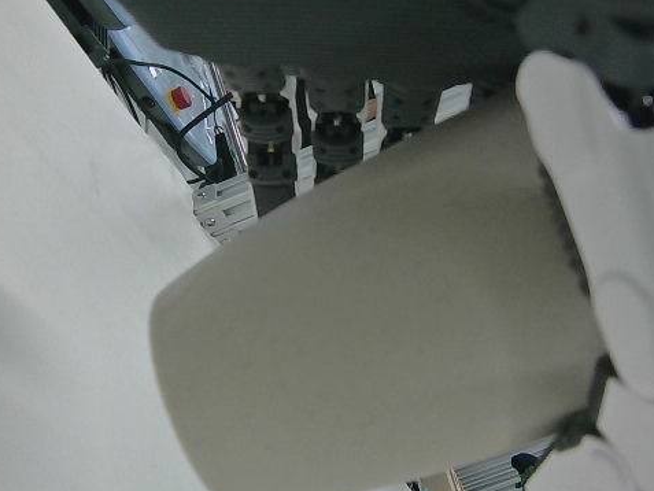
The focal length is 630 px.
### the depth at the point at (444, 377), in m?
0.109 m from the camera.

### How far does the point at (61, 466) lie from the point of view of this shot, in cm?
29.7 cm or so.

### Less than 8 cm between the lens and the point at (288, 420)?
no

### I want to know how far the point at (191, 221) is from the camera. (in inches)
The camera is 22.9 in from the point at (191, 221).

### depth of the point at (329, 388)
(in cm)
11.6 cm from the camera.

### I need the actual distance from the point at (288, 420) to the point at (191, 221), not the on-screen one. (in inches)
Roughly 18.8 in in a straight line.

